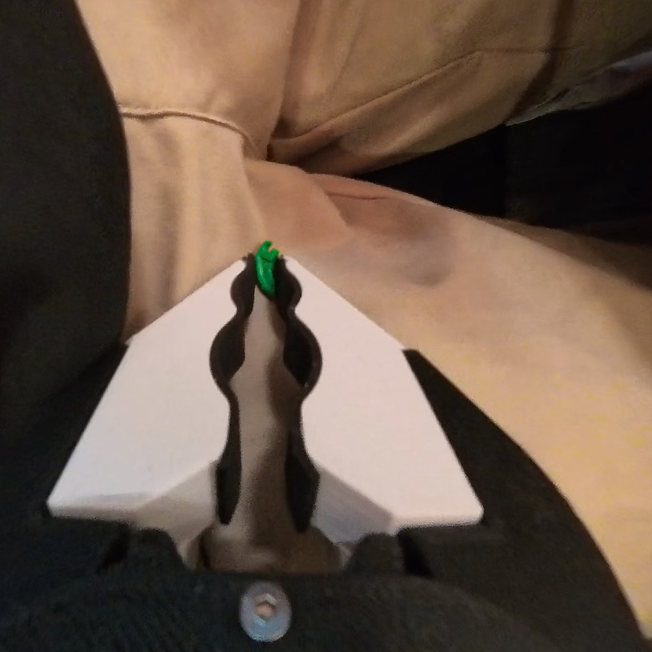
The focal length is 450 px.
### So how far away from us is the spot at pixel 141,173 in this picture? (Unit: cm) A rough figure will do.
11 cm

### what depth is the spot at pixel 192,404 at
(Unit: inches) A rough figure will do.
3 in

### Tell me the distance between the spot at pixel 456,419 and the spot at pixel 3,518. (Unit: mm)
72 mm

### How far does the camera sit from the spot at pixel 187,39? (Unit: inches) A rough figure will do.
4 in

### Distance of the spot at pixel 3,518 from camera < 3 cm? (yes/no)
no

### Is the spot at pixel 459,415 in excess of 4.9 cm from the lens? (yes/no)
yes

